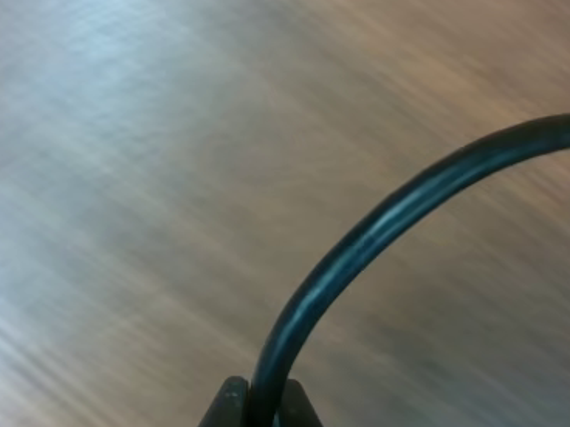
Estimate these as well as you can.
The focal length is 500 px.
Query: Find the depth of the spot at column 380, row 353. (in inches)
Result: 5.7
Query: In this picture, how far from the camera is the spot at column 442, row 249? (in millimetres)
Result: 144
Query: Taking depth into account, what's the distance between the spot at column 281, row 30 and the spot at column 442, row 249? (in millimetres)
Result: 77
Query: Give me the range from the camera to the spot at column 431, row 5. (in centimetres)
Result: 14.3
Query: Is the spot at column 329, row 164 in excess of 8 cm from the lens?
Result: yes
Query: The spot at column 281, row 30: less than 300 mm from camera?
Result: yes
